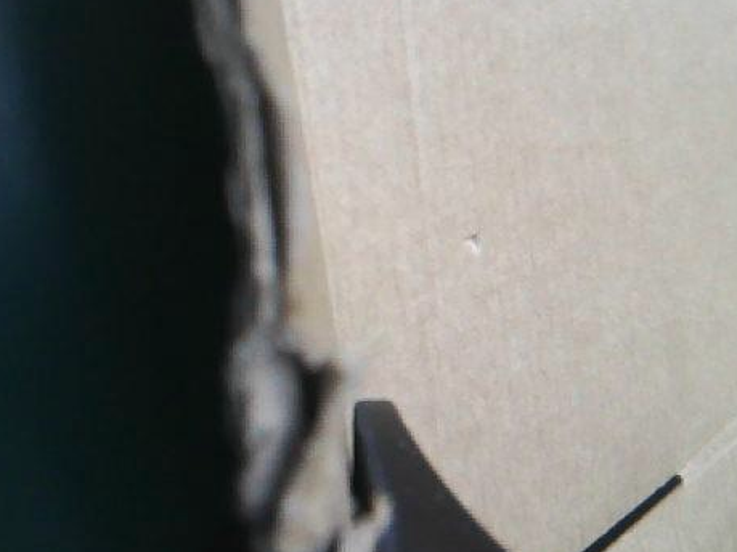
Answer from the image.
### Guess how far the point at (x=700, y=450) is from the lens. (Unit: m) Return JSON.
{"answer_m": 0.261}

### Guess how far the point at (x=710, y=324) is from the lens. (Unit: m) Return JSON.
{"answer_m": 0.257}

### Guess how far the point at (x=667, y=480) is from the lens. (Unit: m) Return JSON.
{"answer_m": 0.257}

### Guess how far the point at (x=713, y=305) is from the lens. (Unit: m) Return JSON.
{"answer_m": 0.257}

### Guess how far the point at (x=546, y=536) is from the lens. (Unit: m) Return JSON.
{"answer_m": 0.239}

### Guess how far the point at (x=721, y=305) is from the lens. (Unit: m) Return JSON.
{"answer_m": 0.258}

